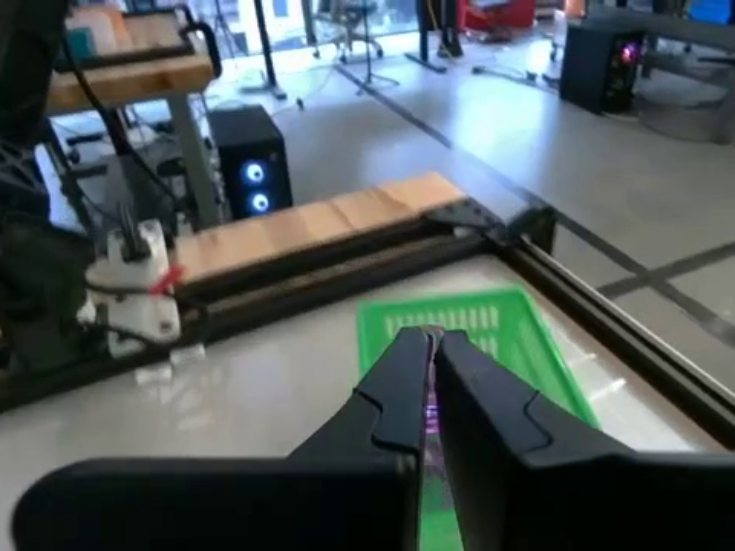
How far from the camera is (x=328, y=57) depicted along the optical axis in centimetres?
451.1

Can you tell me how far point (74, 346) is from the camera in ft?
1.174

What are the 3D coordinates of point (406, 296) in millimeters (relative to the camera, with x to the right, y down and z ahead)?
(34, 17, 421)

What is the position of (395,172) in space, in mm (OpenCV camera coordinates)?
(150, -533, 2567)

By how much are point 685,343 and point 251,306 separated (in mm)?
1487

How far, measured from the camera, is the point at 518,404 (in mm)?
71

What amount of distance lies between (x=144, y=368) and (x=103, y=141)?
2941 millimetres

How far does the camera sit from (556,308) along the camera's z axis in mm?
395

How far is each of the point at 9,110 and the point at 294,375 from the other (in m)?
0.243

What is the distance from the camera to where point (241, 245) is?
0.506m

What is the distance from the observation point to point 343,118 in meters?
3.291

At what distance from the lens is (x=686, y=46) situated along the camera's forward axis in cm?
296.0

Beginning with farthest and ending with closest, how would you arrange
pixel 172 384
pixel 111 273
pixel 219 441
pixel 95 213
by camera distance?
pixel 95 213
pixel 111 273
pixel 172 384
pixel 219 441

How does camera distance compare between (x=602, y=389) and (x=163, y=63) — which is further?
(x=163, y=63)

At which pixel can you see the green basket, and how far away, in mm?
[522,340], 319 mm

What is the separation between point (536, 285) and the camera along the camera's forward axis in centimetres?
41.6

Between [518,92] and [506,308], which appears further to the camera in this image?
[518,92]

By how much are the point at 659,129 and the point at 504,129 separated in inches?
34.50
